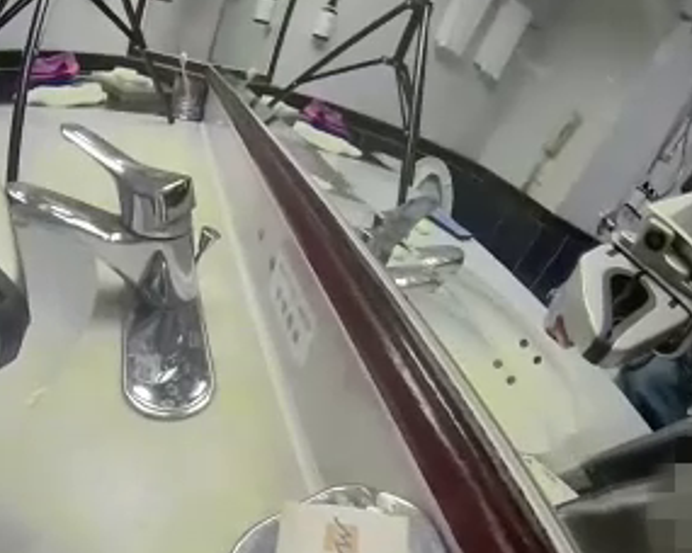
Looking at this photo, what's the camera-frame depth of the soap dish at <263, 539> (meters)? 0.098 m
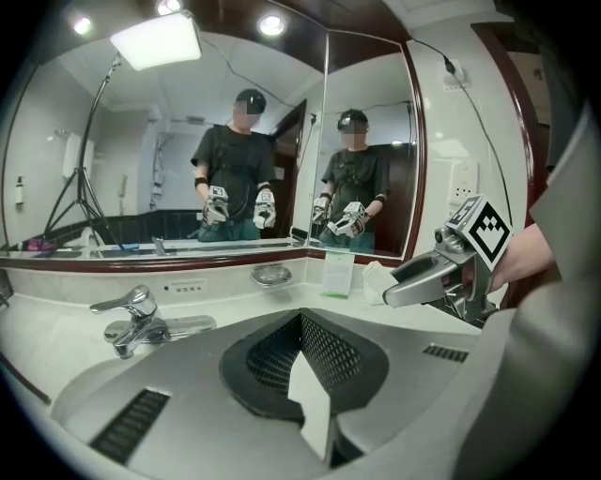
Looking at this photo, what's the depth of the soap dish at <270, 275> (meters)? 0.374 m
